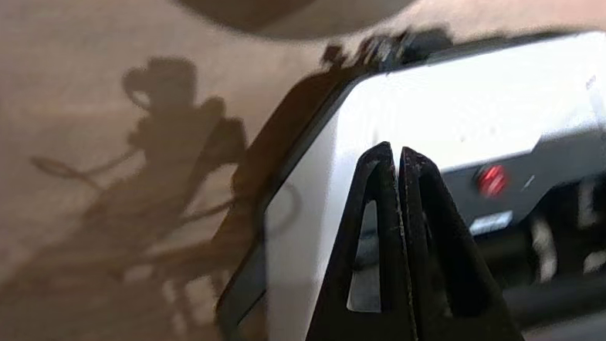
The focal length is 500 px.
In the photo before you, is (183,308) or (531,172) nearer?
(531,172)

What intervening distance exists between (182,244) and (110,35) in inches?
13.03

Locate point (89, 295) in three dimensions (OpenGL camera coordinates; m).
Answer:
(-0.340, -0.201, -0.838)

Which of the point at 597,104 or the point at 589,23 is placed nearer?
the point at 597,104

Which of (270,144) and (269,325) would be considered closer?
(269,325)

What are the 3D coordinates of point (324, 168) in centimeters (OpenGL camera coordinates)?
(2.1, 0.2, -47.6)

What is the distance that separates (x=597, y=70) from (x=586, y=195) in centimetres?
15.4

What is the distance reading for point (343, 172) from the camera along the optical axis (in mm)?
476

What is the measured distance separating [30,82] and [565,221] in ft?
2.43

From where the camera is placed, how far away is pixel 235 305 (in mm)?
555

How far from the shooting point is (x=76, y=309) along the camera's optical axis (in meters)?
0.84

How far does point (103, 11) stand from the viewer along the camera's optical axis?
72.1cm

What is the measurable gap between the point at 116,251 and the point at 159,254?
0.213 feet

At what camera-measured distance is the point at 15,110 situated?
75.1 cm

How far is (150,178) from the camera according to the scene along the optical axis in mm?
788

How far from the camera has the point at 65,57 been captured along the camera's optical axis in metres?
0.73

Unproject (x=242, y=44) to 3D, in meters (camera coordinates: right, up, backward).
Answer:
(-0.086, 0.184, -0.744)

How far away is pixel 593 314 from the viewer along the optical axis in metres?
0.32

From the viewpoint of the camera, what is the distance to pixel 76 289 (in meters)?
0.83

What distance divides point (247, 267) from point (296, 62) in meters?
0.34

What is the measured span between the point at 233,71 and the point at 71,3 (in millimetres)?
230
